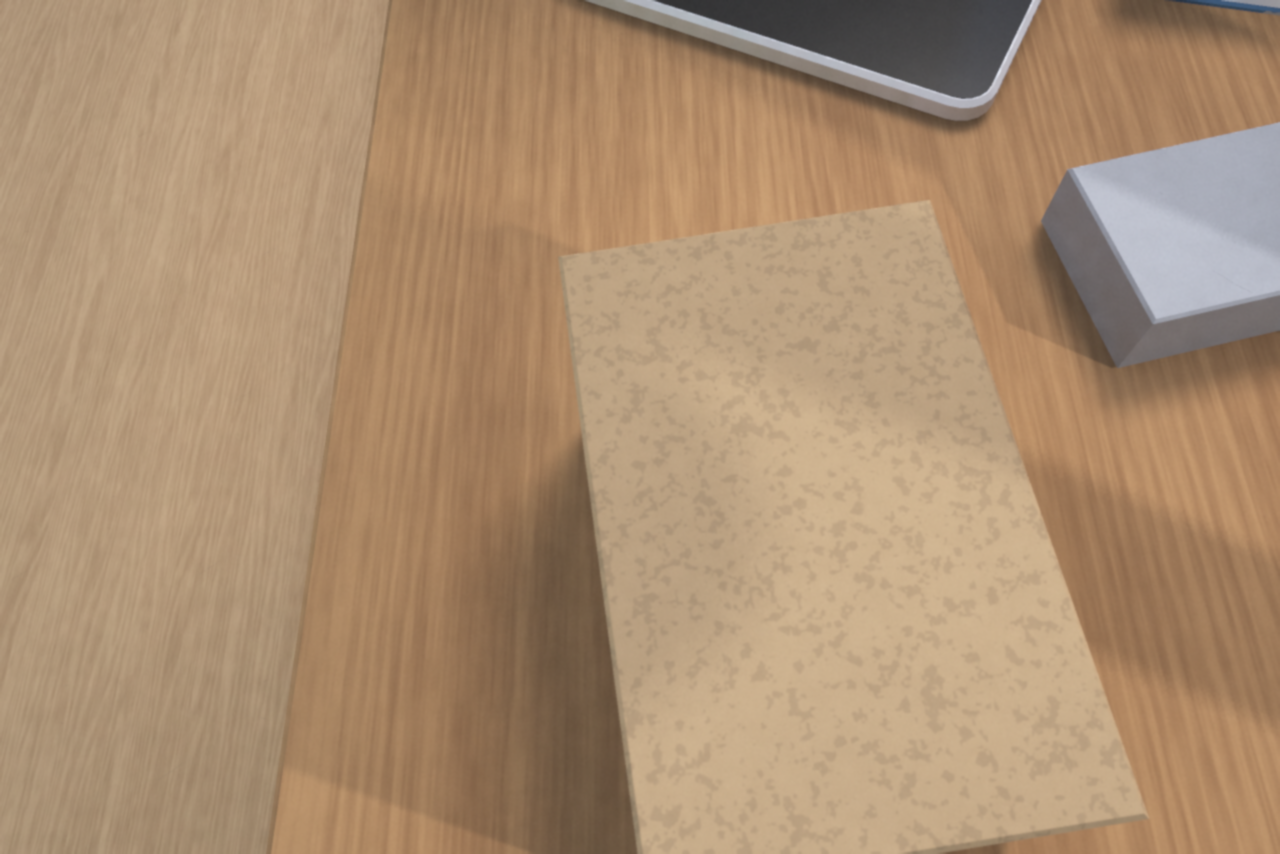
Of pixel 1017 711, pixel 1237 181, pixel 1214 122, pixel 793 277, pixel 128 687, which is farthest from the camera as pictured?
pixel 128 687

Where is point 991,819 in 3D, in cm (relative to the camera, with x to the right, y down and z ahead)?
(4.9, 5.5, 13.4)

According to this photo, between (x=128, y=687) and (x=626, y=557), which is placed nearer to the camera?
(x=626, y=557)

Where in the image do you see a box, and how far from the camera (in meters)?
[826, 552], 0.152 meters

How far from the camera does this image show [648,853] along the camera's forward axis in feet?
0.441

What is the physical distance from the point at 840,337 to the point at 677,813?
0.275 feet

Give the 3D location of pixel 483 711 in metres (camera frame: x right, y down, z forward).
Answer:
(-0.035, 0.063, 0.212)

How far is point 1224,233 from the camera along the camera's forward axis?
0.229 metres

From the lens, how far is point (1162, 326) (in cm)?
22.3

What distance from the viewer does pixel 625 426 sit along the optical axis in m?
0.164

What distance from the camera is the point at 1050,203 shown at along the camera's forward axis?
25.3 cm

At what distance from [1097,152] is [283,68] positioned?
3.709 ft

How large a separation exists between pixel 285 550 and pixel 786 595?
837 mm

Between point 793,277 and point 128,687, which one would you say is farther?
point 128,687

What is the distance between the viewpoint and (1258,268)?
225 millimetres

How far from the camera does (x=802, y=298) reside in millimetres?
173

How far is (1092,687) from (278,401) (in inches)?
37.00

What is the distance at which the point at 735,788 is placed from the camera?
5.42 inches
